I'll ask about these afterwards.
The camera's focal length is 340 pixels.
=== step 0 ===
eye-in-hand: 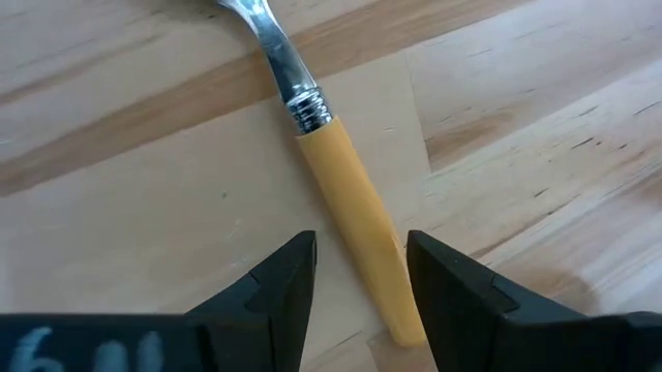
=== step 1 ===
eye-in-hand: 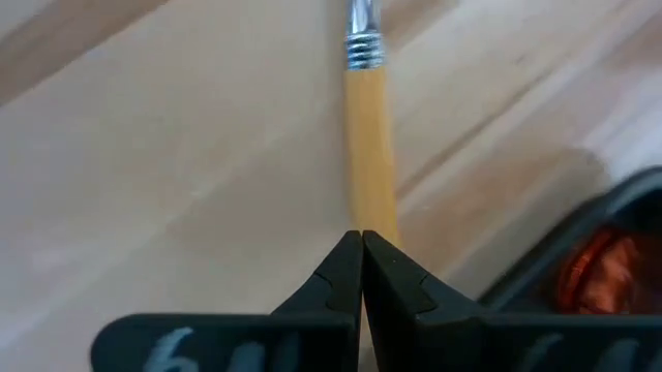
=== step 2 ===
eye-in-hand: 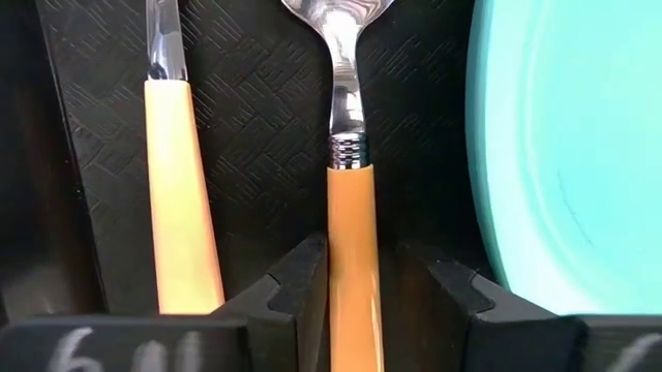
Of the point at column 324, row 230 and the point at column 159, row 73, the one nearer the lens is the point at column 159, row 73.
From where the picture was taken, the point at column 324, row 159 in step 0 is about 9.2 cm away.
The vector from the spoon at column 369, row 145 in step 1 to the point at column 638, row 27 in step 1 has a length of 14.2 cm.
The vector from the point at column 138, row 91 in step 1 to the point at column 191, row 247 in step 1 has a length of 4.5 cm.
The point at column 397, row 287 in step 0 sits 10.5 cm from the camera.
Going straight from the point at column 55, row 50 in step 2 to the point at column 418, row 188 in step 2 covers 10.6 cm.
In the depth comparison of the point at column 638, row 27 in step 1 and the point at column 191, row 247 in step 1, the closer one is the point at column 191, row 247 in step 1.
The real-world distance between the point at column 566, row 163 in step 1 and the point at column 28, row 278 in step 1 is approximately 20.4 cm.
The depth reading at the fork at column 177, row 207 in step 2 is 8.8 cm.
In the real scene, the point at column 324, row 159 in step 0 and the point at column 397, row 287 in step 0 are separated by 4.7 cm, point to point.
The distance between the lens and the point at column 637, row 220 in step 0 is 13.6 cm.
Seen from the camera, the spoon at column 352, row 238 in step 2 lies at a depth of 9.1 cm.
